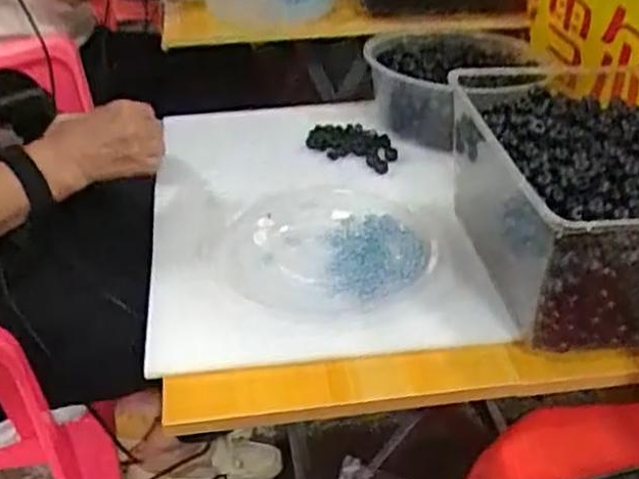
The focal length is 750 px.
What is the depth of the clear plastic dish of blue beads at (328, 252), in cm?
78.0
